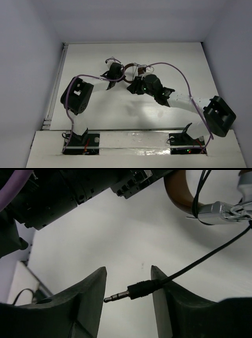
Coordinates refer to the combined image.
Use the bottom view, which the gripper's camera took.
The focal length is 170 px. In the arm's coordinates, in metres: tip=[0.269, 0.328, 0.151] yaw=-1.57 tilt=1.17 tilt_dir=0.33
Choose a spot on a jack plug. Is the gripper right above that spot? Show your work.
Jack plug: at (139, 291)
Going straight down, the gripper lands at: (180, 273)
Gap right in the image ~ 0.028 m, after correcting for the viewing angle (in raw pixels, the point is left of the landing spot)
Gap up in the image ~ -0.016 m
Image right, in the arm's axes = (cos(yaw), sin(yaw)) = (cos(-1.57), sin(-1.57)) = (0.001, -1.000)
Image up, in the arm's axes = (-sin(yaw), cos(yaw)) = (1.000, 0.001)
Move = gap right * image right + gap up * image up = 0.028 * (0.001, -1.000) + (-0.016) * (1.000, 0.001) = (-0.016, -0.028) m
Goal = tip + move = (0.269, 0.328) + (-0.016, -0.028) = (0.253, 0.300) m
Length of the move = sqrt((-0.016)**2 + (-0.028)**2) = 0.032 m
Lined up (within 0.02 m)? 0.032 >= 0.02, so no
